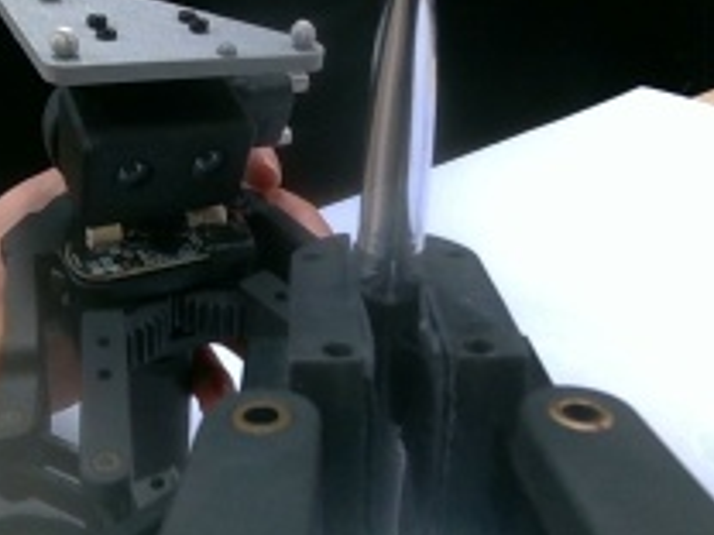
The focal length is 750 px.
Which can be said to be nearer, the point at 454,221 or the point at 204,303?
the point at 204,303

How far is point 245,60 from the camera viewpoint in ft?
0.581

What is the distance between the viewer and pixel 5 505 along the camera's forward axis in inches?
12.86

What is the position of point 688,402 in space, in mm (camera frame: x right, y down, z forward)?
(127, 52, 295)

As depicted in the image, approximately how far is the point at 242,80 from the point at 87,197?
0.052m

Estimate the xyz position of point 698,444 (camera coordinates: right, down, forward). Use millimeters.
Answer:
(123, 64, 277)

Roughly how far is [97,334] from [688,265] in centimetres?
29.8

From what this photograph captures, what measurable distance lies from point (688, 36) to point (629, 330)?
125.1 cm

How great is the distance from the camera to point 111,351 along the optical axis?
0.162 meters

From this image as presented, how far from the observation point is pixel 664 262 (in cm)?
37.5

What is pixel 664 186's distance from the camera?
43.9cm

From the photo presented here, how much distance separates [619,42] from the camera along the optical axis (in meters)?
1.330

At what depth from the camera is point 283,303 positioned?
18.6 centimetres

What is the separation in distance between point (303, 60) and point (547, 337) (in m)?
0.209

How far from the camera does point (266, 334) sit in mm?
187

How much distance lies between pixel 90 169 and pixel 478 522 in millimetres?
131

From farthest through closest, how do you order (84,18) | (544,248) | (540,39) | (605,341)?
(540,39) > (544,248) > (605,341) > (84,18)

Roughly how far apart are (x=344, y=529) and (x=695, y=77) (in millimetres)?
1523

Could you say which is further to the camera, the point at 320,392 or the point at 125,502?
the point at 125,502

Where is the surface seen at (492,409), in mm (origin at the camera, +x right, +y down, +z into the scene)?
(14, 15, 78)

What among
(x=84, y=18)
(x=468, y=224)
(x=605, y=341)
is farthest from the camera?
(x=468, y=224)

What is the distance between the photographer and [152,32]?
17.7 centimetres

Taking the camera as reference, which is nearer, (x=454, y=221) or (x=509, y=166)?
(x=454, y=221)
